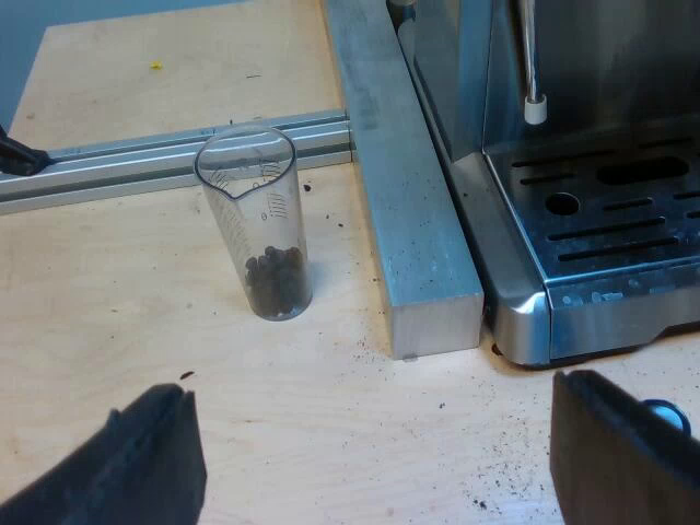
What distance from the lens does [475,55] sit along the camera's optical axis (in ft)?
1.216

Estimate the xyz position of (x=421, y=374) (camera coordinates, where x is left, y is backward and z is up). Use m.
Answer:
(-0.036, -0.377, -0.054)

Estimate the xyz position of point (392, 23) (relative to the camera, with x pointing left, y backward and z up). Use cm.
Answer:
(-2.7, -53.9, 20.7)

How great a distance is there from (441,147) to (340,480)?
0.715 ft

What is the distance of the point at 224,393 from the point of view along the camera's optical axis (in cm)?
37.8

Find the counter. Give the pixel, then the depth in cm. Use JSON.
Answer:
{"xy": [119, 350], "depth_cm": 40.2}

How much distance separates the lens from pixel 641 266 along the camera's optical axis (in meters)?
0.345

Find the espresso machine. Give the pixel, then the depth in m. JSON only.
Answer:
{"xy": [591, 186], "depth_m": 0.387}

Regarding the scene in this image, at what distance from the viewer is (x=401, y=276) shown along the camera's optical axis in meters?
0.359

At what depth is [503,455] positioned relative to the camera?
0.343 meters

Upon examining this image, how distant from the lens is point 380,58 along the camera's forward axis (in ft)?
1.643

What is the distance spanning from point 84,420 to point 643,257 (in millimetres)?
315

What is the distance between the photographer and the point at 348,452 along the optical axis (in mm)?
349

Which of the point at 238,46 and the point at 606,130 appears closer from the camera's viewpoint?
the point at 606,130

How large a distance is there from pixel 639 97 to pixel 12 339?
41.1 centimetres

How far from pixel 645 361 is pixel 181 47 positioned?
1.594 feet

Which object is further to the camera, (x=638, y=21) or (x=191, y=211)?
(x=191, y=211)

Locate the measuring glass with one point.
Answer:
[260,224]

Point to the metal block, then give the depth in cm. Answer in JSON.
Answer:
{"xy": [410, 186], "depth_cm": 40.6}

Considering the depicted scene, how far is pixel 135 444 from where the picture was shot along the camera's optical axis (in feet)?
0.304

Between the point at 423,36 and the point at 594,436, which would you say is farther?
the point at 423,36
